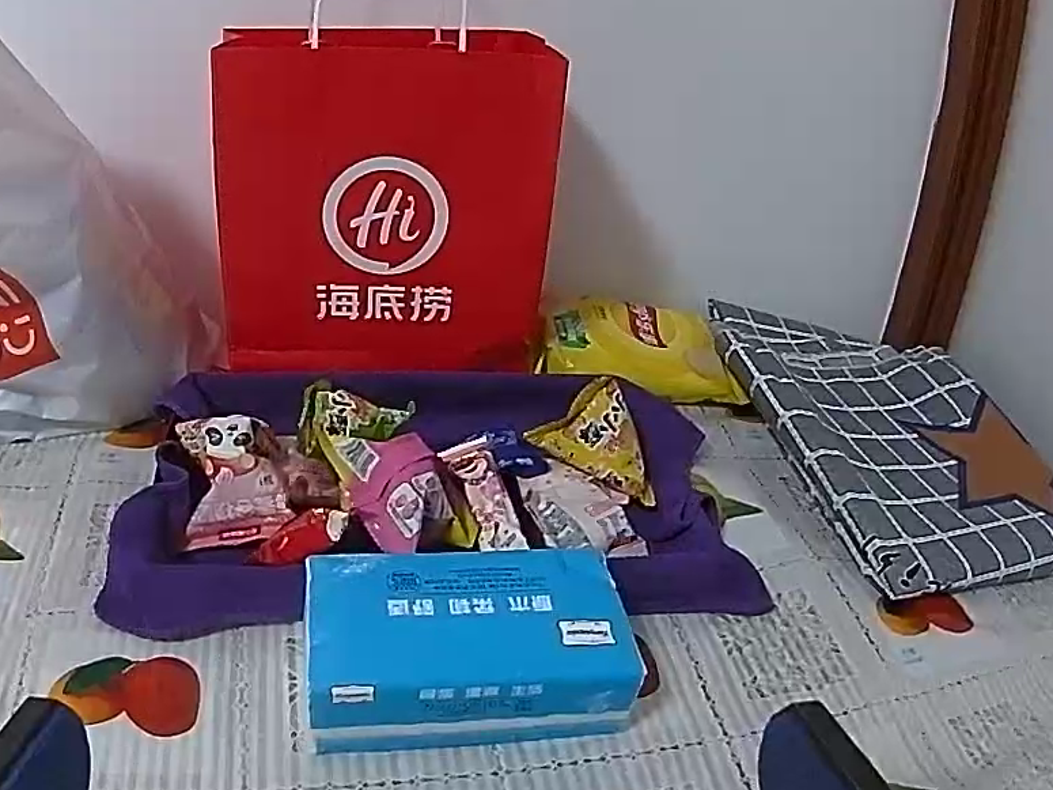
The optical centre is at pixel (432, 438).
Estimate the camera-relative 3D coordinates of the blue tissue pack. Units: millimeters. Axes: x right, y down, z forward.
(1, 78, 370)
